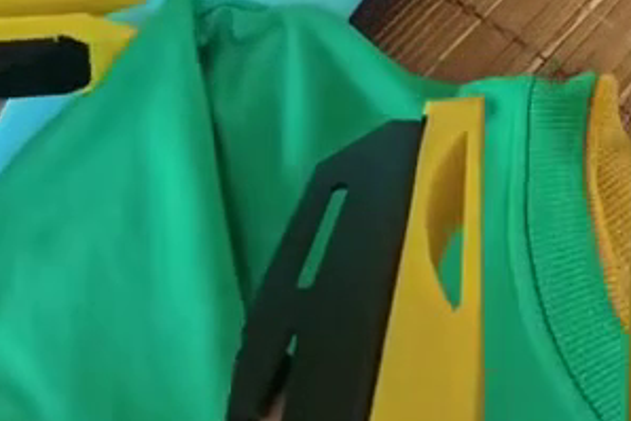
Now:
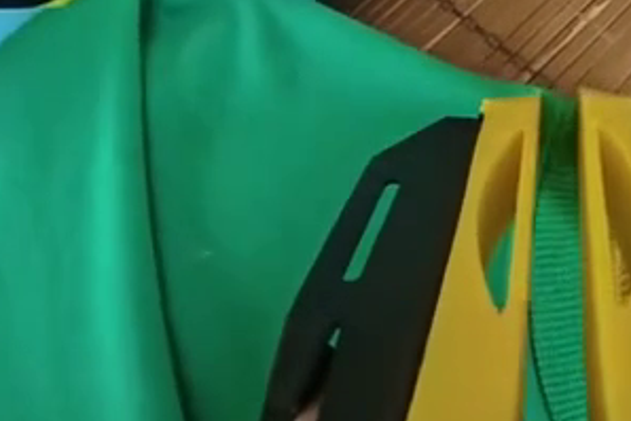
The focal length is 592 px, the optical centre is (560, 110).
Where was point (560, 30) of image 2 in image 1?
[565, 21]
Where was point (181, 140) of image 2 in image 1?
[251, 135]
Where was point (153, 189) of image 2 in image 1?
[229, 176]
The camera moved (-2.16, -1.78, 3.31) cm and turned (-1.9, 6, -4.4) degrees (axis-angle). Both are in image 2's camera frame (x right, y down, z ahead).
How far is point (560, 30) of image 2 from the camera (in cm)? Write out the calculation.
In image 1: (565, 21)
Lens distortion: small
With the camera's turn undone = (565, 21) rotated by (1.9, -6, 4.4) degrees = (510, -1)
Parallax in x = 510 − 560 = -50 px
Pixels from centre = 510 − 560 = -50 px
Depth = (focal length × move right − pixels from centre × move ahead) ÷ parallax = (592 × (-2.16) − (-50) × 3.31) ÷ (-50) = (-1278.72 − (-165.5)) ÷ (-50) = -1113.22 ÷ (-50) = 22.3 cm
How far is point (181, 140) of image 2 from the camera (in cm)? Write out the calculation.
In image 1: (251, 135)
Lens distortion: too large to triangulate
Depth by eye ≈ 17.6 cm
